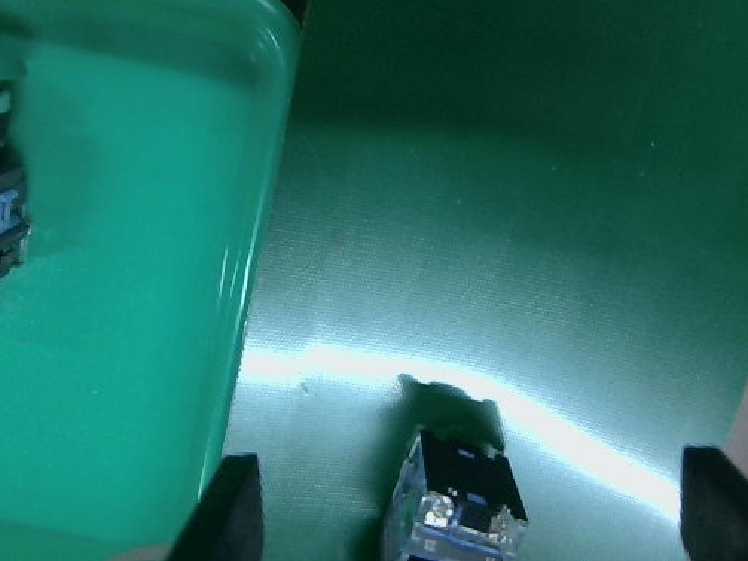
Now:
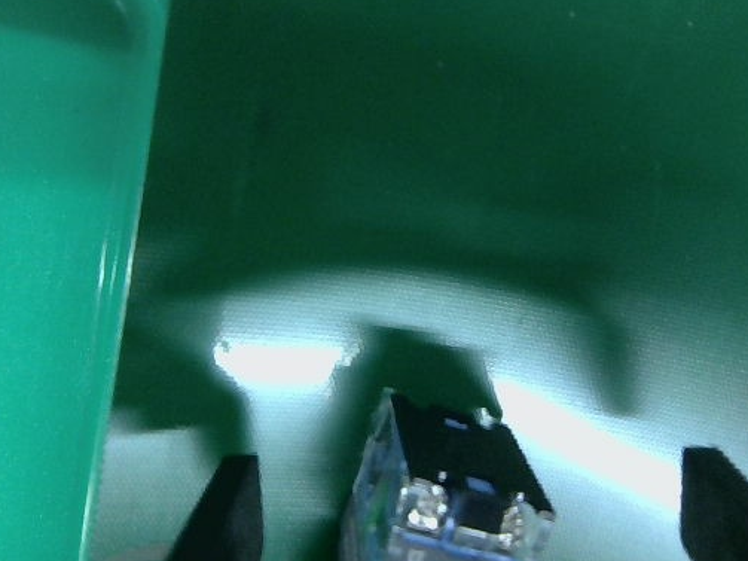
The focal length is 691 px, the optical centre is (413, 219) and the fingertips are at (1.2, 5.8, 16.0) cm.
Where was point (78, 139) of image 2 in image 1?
[213, 154]
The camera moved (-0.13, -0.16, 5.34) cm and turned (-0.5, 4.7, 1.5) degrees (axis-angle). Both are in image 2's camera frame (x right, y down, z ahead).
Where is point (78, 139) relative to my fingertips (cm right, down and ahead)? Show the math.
Match in image 1: (213, 154)
Lens distortion: small
Corrected for the turn = (213, 154) rotated by (0.5, -4.7, -1.5) degrees = (148, 152)
Disparity in x = 148 - 78 = 70 px
Pixels from centre = 148 - 413 = -265 px
Depth = (focal length × move right - pixels from centre × move ahead) / disparity = (691 × (-0.13) - (-265) × 5.34) / 70 = (-89.83 - (-1415.1)) / 70 = 1325.27 / 70 = 18.9 cm
Right of the camera = (x - centre x) × depth / focal length = (78 - 413) × 18.9 / 691 = -9.2 cm
Down from the camera = (y - centre y) × depth / focal length = (139 - 219) × 18.9 / 691 = -2.2 cm
Offset = (right, down, depth) - fingertips = (-9.2, -2.2, 18.9) - (1.2, 5.8, 16.0) = (-10.4, -8.0, 2.9) cm
Between the fingers? no
